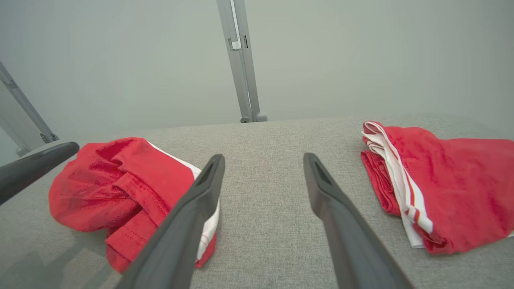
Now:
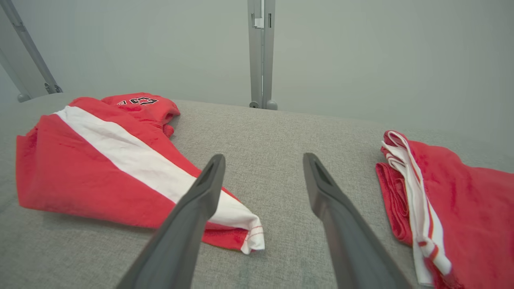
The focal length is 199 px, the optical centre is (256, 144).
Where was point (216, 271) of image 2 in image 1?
[233, 269]
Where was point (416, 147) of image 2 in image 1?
[392, 132]
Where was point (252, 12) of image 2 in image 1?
[228, 37]
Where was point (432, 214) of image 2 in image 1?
[412, 185]
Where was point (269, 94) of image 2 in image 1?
[257, 108]
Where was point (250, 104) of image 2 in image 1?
[241, 120]
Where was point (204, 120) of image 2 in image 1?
[201, 141]
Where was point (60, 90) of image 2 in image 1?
[56, 137]
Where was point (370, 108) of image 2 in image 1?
[352, 104]
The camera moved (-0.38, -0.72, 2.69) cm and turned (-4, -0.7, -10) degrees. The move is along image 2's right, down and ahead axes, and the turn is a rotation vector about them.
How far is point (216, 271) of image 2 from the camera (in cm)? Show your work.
In image 1: (233, 269)
Lens distortion: small
Without the rotation = (233, 269) rotated by (4, 0.7, 10) degrees = (217, 245)
Parallax in y = 245 - 271 = -26 px
Pixels from centre = 245 - 144 = 101 px
Depth = (focal length * move down - pixels from centre * move ahead) / parallax = (199 * (-0.72) - 101 * 2.69) / (-26) = (-143.28 - 271.69) / (-26) = -414.97 / (-26) = 16.0 cm
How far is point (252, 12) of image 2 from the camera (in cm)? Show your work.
In image 1: (228, 37)
Lens distortion: small
Without the rotation = (228, 37) rotated by (4, 0.7, 10) degrees = (250, 15)
Parallax in y = 15 - 12 = 3 px, too small to triangulate
Estimated depth ≈ 51.6 cm
